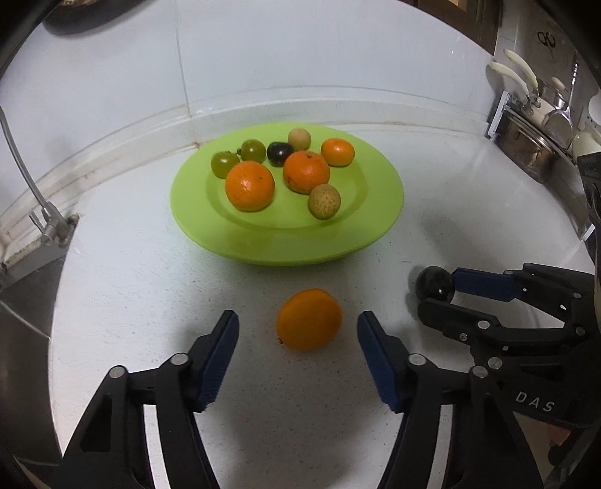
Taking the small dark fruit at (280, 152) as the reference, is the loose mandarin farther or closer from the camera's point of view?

Closer.

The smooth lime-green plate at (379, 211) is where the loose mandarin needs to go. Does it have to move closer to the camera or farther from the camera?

Farther.

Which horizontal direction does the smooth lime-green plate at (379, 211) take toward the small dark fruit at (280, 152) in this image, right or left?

Left.

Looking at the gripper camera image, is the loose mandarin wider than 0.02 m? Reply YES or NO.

YES.

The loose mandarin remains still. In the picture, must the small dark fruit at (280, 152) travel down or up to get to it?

Down.

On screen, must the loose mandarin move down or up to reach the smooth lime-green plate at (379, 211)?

Up.

